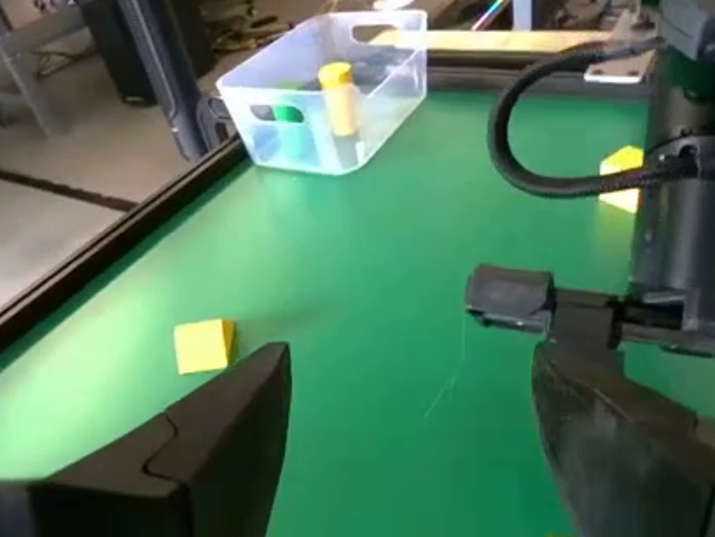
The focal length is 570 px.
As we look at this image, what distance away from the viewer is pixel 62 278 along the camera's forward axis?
42.9 cm

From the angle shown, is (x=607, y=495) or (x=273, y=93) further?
(x=273, y=93)

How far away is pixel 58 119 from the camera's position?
129.23 inches

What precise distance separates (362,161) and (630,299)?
0.32m

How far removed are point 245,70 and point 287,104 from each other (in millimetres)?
87

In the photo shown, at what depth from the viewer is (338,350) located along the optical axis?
33.8 cm

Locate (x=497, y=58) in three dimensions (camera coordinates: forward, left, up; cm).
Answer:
(60.5, -15.0, 22.4)

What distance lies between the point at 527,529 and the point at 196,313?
25.0 centimetres

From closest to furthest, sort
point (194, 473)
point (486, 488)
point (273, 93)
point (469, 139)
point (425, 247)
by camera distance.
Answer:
1. point (194, 473)
2. point (486, 488)
3. point (425, 247)
4. point (273, 93)
5. point (469, 139)

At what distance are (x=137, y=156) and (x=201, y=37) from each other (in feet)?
3.59

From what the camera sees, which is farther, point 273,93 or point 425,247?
point 273,93

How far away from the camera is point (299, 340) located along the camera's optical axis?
350 mm

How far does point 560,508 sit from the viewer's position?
0.24m

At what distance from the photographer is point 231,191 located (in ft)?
1.69

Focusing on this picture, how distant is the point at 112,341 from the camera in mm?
383

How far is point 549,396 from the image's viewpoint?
0.10 metres

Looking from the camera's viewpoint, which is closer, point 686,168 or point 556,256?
point 686,168

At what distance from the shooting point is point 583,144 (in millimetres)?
465

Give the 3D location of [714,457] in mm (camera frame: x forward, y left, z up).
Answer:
(63, -40, -21)

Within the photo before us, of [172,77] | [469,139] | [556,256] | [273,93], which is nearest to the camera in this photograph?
[556,256]

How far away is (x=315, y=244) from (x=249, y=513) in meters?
0.35

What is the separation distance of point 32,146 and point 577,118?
324.4 cm

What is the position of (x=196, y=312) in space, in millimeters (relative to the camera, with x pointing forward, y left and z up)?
(391, 110, -30)
